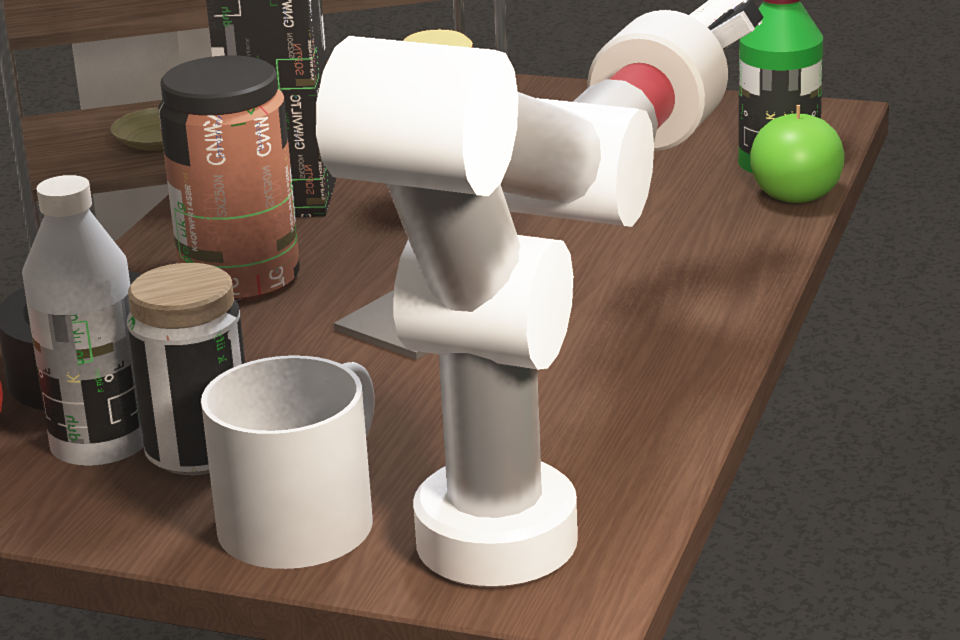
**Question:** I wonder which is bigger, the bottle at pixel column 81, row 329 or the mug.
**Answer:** the bottle

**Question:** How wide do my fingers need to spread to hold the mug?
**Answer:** approx. 0.1 meters

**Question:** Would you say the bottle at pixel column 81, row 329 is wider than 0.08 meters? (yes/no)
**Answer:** no

